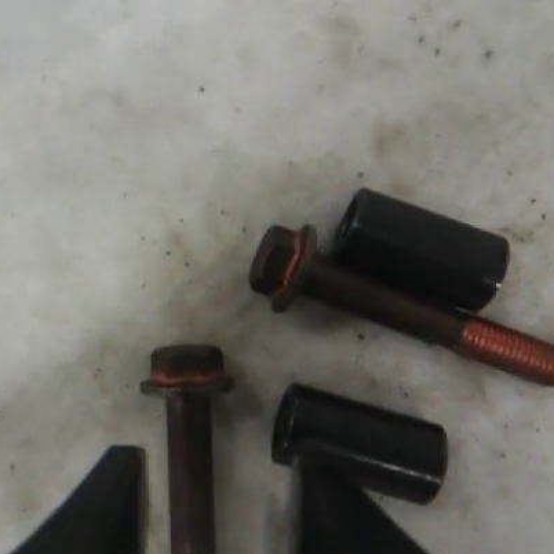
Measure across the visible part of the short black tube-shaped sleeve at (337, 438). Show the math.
Real size ≈ 3.6 cm
Edges: (274, 420), (445, 469)
Size in the image = √((445 − 274)² + (469 − 420)²) = 178 px
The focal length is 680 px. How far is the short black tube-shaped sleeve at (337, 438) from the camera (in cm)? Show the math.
Distance = focal length × real size / size in the image = 680 × 3.6 / 178 = 13.8 cm
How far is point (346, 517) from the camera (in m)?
0.090
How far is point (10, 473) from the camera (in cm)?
15.1
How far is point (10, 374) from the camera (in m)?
0.153
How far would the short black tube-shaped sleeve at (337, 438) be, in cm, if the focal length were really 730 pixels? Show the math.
Distance = focal length × real size / size in the image = 730 × 3.6 / 178 = 14.8 cm
